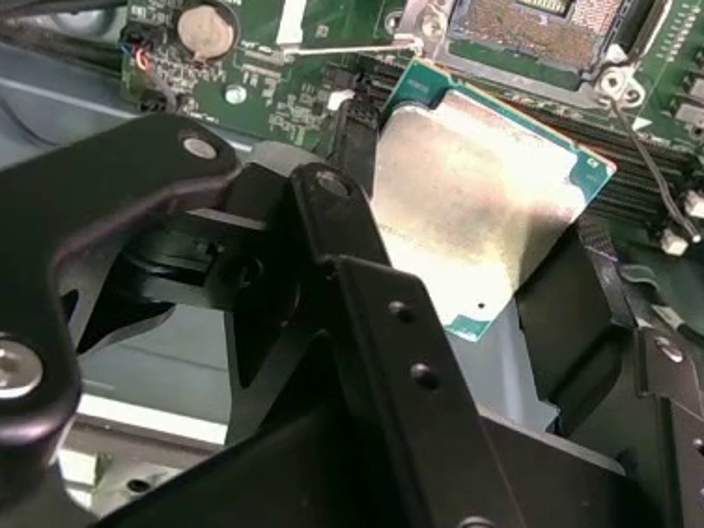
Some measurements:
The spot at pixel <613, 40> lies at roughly 262 millimetres from the camera.
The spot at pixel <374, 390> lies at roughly 77 millimetres from the camera.
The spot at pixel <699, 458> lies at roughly 92 millimetres from the camera.
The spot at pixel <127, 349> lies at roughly 200 millimetres from the camera.
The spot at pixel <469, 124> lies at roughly 140 millimetres from the camera.
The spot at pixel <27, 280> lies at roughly 76 millimetres from the camera.
